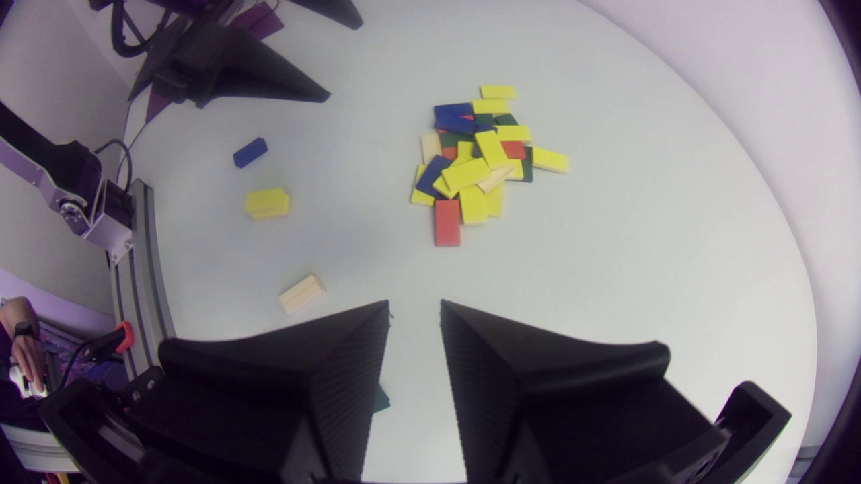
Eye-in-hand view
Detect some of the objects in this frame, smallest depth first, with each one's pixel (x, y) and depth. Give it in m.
- yellow block: [471, 172], 0.274 m
- red block: [446, 212], 0.274 m
- yellow block: [472, 202], 0.275 m
- yellow block: [498, 175], 0.278 m
- yellow block: [494, 198], 0.280 m
- yellow block: [494, 155], 0.280 m
- yellow block: [418, 197], 0.288 m
- blue block: [434, 169], 0.291 m
- yellow block: [543, 158], 0.291 m
- red block: [512, 149], 0.296 m
- yellow block: [521, 133], 0.302 m
- blue block: [447, 122], 0.313 m
- yellow block: [430, 143], 0.313 m
- blue block: [258, 146], 0.326 m
- yellow block: [479, 106], 0.328 m
- blue block: [461, 109], 0.328 m
- yellow block: [488, 92], 0.338 m

